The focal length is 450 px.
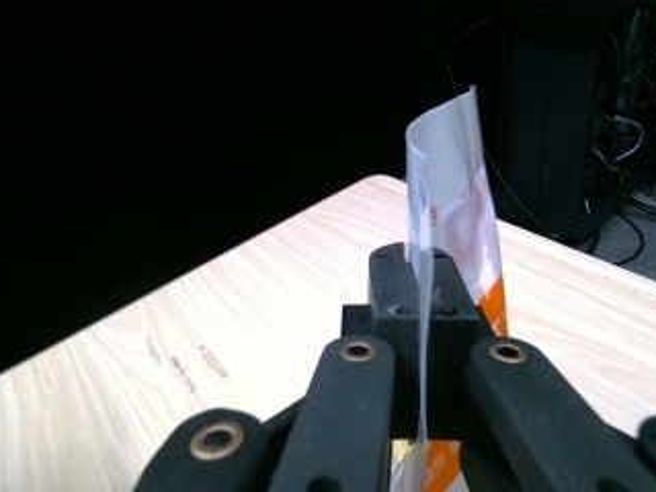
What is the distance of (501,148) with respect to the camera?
1.30 metres

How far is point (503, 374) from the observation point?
0.06 m

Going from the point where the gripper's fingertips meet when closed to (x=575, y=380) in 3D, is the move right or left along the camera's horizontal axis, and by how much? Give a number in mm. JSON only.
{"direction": "right", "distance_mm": 153}

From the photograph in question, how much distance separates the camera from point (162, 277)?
3.433 feet

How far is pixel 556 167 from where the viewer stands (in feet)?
3.98

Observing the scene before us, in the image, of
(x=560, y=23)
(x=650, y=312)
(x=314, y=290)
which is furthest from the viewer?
(x=560, y=23)

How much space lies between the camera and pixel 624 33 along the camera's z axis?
1.29 m

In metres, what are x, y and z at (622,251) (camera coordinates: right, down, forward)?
(0.910, 0.016, 1.306)

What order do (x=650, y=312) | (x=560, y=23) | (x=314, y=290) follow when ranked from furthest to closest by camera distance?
1. (x=560, y=23)
2. (x=314, y=290)
3. (x=650, y=312)

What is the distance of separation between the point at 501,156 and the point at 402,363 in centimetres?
136.7

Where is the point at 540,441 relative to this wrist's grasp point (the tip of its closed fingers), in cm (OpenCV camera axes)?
(0.8, 1.5, -6.0)

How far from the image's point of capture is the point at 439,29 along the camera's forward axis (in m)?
1.20

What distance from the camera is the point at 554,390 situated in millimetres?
59

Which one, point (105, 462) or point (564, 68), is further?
point (564, 68)

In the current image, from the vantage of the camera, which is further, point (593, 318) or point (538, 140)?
point (538, 140)

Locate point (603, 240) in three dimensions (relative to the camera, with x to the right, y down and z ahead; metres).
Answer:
(0.885, -0.016, 1.360)

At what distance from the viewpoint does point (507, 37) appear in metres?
1.13

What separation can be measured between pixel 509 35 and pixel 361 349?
1.28 m

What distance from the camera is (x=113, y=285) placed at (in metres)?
0.99

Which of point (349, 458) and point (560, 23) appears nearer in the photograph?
point (349, 458)

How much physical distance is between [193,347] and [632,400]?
342mm

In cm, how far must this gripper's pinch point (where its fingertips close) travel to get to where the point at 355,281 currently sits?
31.7

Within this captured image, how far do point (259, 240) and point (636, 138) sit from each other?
1.38 m

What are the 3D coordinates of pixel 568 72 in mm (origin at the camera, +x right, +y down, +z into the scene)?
(606, -437, 1073)

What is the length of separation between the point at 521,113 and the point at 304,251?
3.262ft

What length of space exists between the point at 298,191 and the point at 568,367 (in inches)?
36.77

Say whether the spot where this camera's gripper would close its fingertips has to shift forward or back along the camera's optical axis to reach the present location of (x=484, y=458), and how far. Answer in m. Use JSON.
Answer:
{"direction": "back", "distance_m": 0.044}
